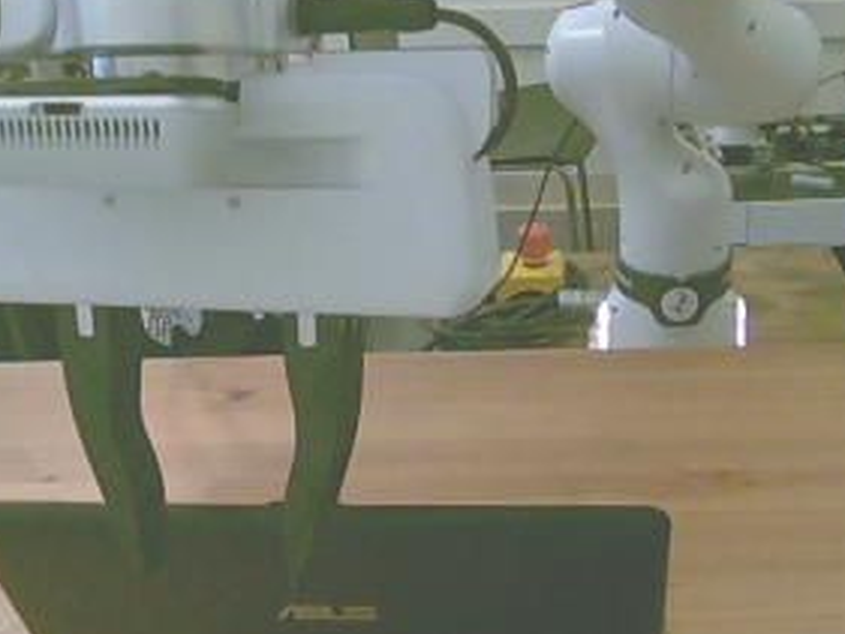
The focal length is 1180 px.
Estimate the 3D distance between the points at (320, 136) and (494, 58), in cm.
5.7
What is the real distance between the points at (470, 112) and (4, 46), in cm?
14.1
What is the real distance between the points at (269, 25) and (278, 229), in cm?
5.9
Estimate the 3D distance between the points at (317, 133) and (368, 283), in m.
0.047
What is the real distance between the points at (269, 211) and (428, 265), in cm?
5.4
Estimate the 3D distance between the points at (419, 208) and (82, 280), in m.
0.120
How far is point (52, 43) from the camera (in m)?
0.344
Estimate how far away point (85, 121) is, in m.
0.370
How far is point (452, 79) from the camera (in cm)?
34.6
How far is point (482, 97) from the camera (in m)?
0.348
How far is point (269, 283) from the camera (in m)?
0.367
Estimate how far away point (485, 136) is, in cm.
35.2
